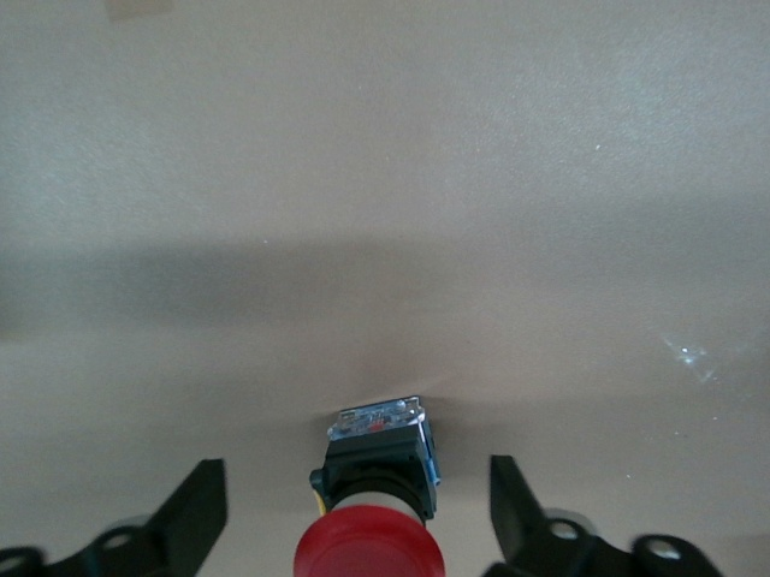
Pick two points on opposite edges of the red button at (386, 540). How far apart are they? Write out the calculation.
True size ≈ 3.4 cm
Opposite edges: (300, 540), (434, 540)
Size in the image = 434 − 300 = 134 px
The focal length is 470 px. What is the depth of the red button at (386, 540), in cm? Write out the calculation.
Distance = focal length × true size / size in the image = 470 × 3.4 / 134 = 11.9 cm
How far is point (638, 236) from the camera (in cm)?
17.1
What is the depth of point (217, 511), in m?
0.14
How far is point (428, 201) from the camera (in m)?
0.17
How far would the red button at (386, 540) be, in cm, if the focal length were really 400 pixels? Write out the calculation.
Distance = focal length × true size / size in the image = 400 × 3.4 / 134 = 10.1 cm
